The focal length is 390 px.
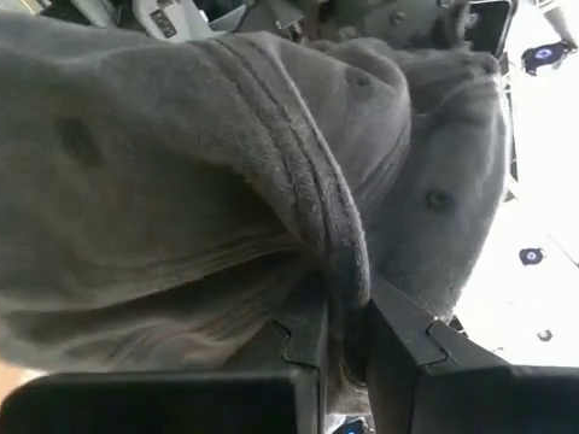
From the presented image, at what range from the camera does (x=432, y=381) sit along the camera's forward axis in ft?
0.172

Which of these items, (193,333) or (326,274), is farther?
(193,333)

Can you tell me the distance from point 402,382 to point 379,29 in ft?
0.642

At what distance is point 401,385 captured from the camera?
6.4 centimetres

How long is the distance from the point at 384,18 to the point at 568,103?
3.061 metres

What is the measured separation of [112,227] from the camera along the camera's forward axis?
0.112 metres

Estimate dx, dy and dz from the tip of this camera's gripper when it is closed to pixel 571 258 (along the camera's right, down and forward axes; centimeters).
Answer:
(222.0, 31.1, 285.0)

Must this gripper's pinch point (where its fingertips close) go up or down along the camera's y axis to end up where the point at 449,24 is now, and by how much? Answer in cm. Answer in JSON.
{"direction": "up", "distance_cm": 11.9}

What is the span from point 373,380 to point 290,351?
0.095 feet

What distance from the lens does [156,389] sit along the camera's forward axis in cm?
3.5

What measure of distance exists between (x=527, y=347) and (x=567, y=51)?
2.625 meters

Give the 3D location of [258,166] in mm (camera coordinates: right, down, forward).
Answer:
(-7, -11, 89)

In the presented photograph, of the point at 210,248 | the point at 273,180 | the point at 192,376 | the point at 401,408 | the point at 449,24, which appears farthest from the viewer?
the point at 449,24

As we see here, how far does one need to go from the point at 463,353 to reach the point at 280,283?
6.0 cm

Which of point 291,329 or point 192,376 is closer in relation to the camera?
point 192,376

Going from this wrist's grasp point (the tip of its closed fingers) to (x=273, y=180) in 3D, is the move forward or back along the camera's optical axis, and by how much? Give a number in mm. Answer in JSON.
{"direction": "back", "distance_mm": 20}

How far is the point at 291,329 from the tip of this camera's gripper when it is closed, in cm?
4.2

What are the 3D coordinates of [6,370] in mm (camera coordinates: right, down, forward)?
(-284, 155, 400)

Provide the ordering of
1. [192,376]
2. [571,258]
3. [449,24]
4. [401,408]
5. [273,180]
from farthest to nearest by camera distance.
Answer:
[571,258] > [449,24] > [273,180] > [401,408] > [192,376]

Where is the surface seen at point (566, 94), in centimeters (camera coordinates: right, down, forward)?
(188.5, -83.5, 253.7)

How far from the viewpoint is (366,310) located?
84 millimetres

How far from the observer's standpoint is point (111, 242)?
0.370ft

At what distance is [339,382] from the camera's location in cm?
9.9

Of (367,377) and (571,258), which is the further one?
(571,258)

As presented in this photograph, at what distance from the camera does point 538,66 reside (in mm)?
2622

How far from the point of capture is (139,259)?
11.2cm

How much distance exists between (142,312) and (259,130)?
0.225ft
